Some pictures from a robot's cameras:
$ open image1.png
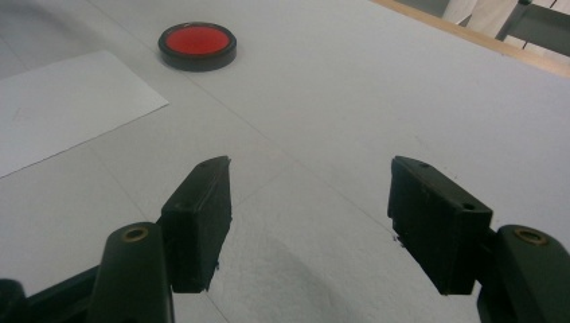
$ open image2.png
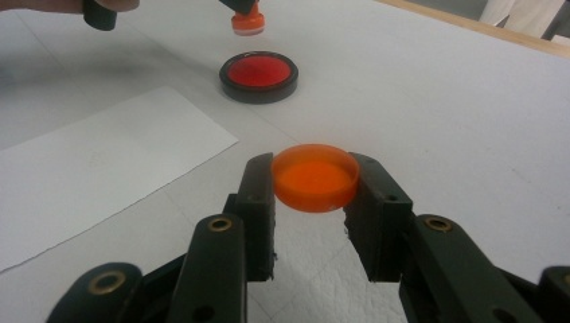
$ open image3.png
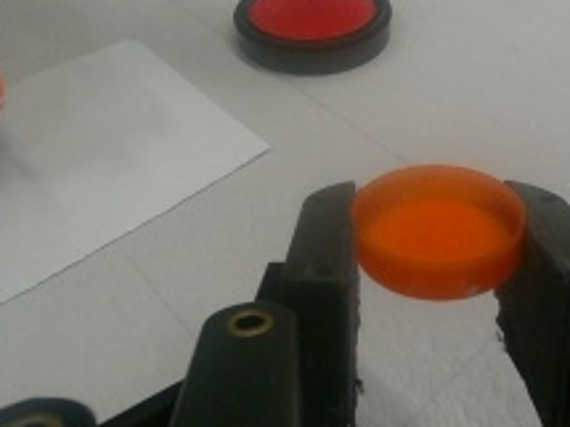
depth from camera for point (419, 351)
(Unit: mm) approx. 151 mm
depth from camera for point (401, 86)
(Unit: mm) approx. 229 mm
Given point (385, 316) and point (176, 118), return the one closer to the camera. point (385, 316)
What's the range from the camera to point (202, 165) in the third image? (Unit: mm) approx. 209 mm
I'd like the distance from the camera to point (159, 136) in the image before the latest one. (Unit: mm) approx. 213 mm
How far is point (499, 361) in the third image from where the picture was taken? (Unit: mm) approx. 146 mm
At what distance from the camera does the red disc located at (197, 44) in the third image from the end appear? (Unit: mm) approx. 260 mm
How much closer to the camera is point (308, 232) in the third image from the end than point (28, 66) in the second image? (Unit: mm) 121 mm
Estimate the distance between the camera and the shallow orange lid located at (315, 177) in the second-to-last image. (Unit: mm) approx. 81 mm
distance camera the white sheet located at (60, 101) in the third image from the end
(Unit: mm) approx. 211 mm
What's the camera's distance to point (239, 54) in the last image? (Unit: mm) approx. 255 mm
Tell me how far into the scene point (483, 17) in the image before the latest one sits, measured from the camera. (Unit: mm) approx. 1331 mm
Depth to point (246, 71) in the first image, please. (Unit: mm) approx. 258 mm
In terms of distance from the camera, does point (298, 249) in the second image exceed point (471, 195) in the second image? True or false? false
